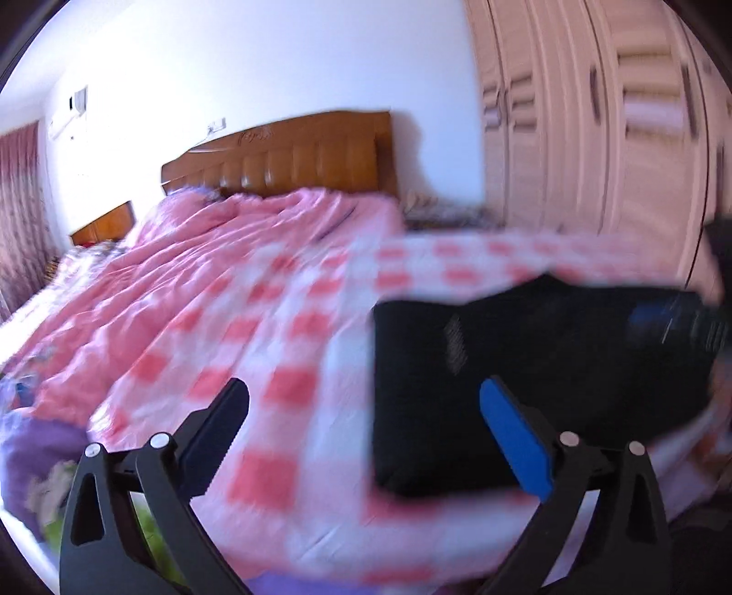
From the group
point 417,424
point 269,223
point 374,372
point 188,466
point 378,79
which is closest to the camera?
point 188,466

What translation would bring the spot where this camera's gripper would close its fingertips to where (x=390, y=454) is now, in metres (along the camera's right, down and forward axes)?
(0.017, 0.068, 0.039)

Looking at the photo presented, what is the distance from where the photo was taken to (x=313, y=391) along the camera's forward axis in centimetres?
27.8

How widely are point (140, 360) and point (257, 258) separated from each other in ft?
1.09

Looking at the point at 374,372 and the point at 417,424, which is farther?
the point at 374,372

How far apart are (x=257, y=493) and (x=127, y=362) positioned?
15.95 inches

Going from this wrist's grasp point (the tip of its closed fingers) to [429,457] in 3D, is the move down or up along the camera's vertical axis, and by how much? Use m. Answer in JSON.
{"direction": "down", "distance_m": 0.066}

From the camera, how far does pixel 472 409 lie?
0.19m

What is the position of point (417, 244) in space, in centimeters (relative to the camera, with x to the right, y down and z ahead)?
(10.7, -11.8, 57.1)

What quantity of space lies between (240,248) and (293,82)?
142.9 cm

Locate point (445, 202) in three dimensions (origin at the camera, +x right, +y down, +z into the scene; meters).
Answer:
(0.540, -0.671, 1.772)

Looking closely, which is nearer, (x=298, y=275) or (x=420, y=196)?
(x=298, y=275)

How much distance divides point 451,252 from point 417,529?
1.549 ft

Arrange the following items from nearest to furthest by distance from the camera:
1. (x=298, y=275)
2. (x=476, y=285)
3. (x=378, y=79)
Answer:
(x=476, y=285)
(x=298, y=275)
(x=378, y=79)

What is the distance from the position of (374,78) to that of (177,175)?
1540 mm

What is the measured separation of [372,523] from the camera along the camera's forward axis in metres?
0.16

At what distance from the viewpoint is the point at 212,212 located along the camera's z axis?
1.17 m

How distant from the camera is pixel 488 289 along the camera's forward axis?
1.311 feet

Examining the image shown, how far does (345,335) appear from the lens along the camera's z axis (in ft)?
1.14

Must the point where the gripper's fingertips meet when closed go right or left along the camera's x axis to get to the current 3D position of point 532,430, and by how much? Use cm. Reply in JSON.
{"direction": "right", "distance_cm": 5.2}

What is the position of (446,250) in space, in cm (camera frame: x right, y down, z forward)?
(16.0, -10.1, 53.6)

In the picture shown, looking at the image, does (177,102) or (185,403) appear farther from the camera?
(177,102)

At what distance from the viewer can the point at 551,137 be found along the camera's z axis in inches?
32.05

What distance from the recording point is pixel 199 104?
141.1cm

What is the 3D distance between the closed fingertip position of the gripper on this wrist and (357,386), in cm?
15.7

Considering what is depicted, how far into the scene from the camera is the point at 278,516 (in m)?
0.16

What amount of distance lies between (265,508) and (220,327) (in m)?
0.29
